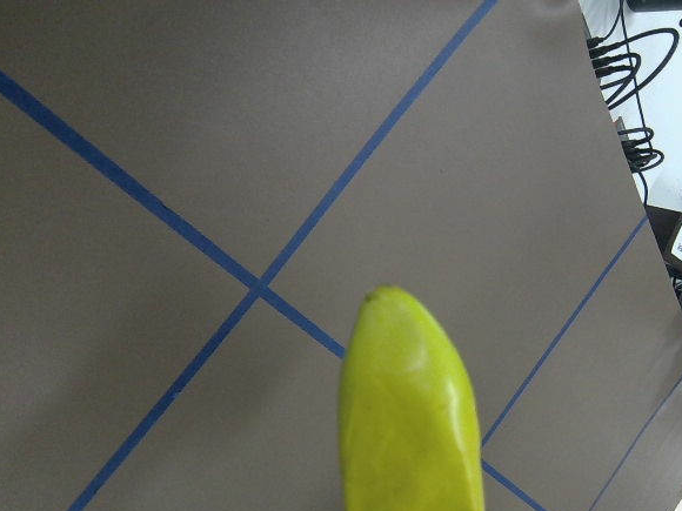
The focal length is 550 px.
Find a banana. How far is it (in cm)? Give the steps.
Location: (408, 414)
Edge pixels: (338, 431), (478, 422)
Apparent span = √((478 - 338)² + (431 - 422)²) = 140 px
True span ≈ 4.1 cm
Depth = focal length × true span / apparent span = 550 × 4.1 / 140 = 16.1 cm
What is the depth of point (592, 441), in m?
0.853
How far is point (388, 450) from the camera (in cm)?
15.5
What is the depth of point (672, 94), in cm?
86.1
